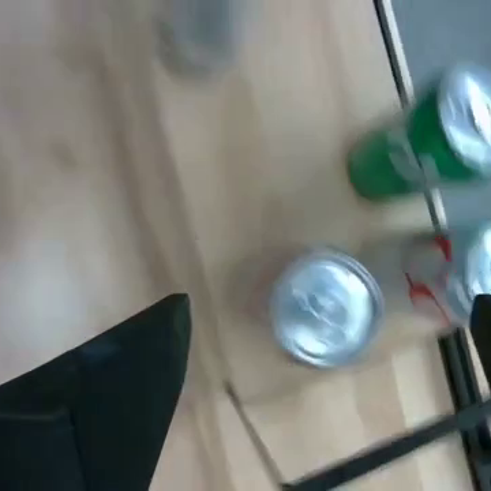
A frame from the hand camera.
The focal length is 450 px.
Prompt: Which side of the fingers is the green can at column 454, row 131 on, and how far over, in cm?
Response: right 7.3 centimetres

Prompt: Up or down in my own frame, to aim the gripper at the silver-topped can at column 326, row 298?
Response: down

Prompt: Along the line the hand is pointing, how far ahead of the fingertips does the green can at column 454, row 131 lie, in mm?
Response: approx. 154 millimetres

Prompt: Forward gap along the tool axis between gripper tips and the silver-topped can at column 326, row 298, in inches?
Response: approx. 3.8 inches

